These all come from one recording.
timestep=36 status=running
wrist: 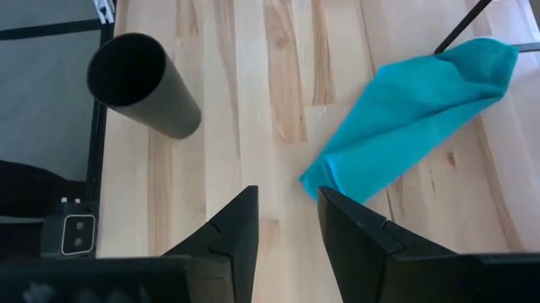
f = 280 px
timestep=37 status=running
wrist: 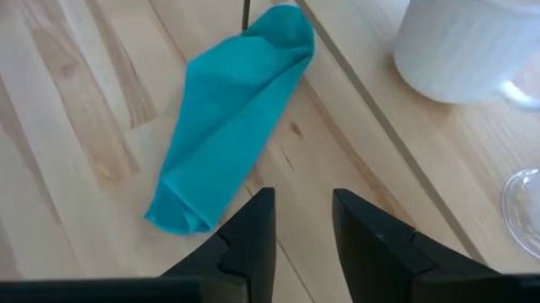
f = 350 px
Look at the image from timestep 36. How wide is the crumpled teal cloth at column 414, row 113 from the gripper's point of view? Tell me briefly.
Around 11.4cm, I'd say.

